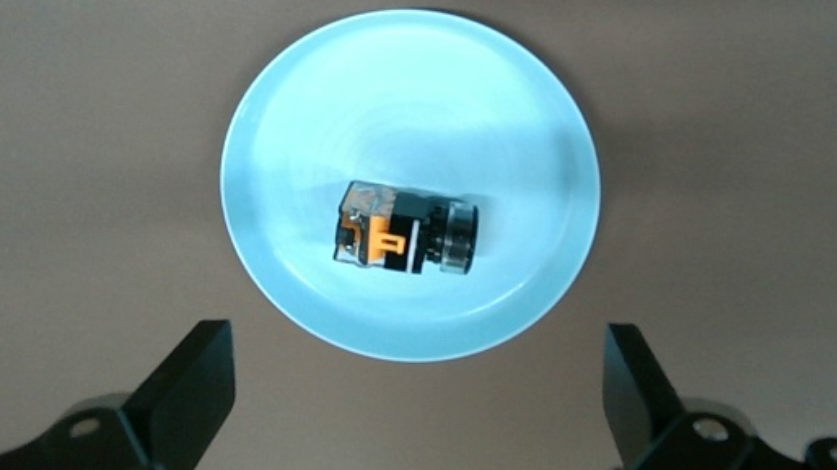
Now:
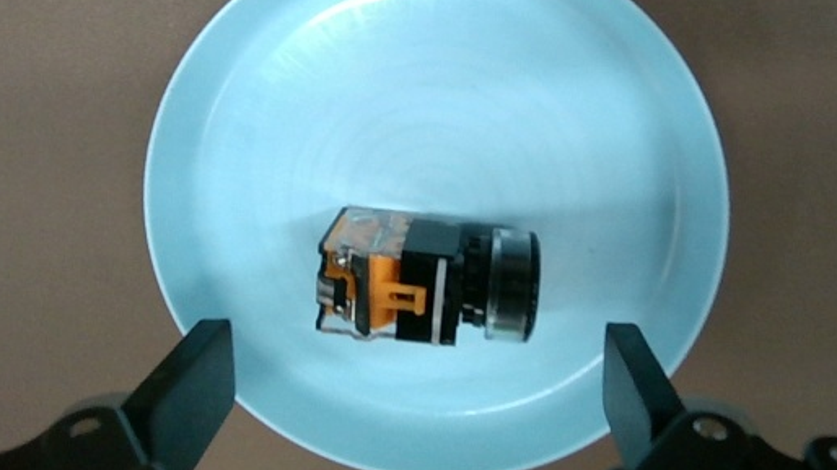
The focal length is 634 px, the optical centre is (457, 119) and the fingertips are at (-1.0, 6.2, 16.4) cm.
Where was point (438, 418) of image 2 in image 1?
[408, 323]
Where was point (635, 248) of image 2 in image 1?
[542, 217]
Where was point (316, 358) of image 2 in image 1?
[331, 279]
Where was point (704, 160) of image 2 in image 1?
[587, 165]
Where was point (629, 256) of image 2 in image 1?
[538, 222]
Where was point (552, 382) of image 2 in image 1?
[483, 303]
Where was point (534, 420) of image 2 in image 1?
[471, 326]
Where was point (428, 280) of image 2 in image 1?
[407, 233]
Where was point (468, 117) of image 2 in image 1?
[438, 127]
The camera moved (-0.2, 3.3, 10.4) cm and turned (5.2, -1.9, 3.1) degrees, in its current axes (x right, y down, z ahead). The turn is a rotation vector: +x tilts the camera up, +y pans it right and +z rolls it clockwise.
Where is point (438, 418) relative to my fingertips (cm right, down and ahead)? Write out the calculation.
In image 1: (408, 323)
Lens distortion: small, but the shift is too small to rely on once the turn is undone
Estimated depth ≈ 22.8 cm
Right of the camera = (x − centre x) × depth / focal length = (438 − 457) × 22.8 / 634 = -0.7 cm
Down from the camera = (y − centre y) × depth / focal length = (418 − 119) × 22.8 / 634 = 10.8 cm
From the fingertips = (right, down, depth) − fingertips = (-0.7, 10.8, 22.8) − (-1.0, 6.2, 16.4) = (0.3, 4.6, 6.4) cm
Would closing now pinch that exact spot? no
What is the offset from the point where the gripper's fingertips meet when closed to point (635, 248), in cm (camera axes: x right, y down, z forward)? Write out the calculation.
In image 1: (542, 217)
Lens distortion: small
Corrected for the turn = (542, 217) rotated by (-5.2, 1.9, -3.1) degrees = (572, 272)
Shift in x = 572 − 635 = -63 px
Pixels from centre = 572 − 457 = 115 px
Depth = (focal length × move right − pixels from centre × move ahead) / shift = (634 × (-0.2) − 115 × 10.4) / (-63) = (-126.8 − 1196) / (-63) = -1322.8 / (-63) = 21.0 cm
Right of the camera = (x − centre x) × depth / focal length = (635 − 457) × 21.0 / 634 = 5.9 cm
Down from the camera = (y − centre y) × depth / focal length = (248 − 119) × 21.0 / 634 = 4.3 cm
From the fingertips = (right, down, depth) − fingertips = (5.9, 4.3, 21.0) − (-1.0, 6.2, 16.4) = (6.9, -1.9, 4.6) cm
Would closing now pinch that exact spot? no
